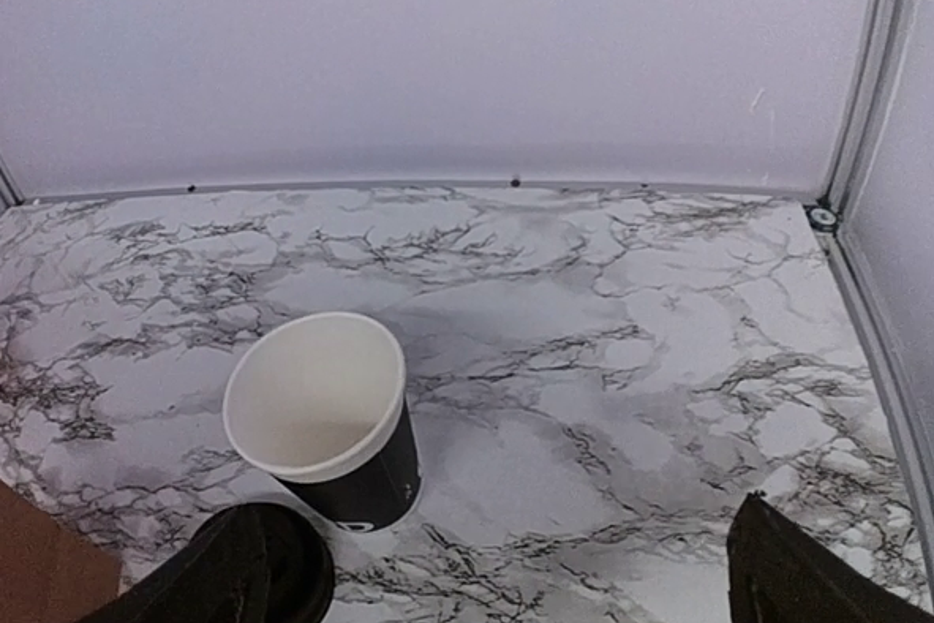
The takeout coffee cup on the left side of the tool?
yes
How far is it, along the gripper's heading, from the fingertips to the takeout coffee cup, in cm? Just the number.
15.7
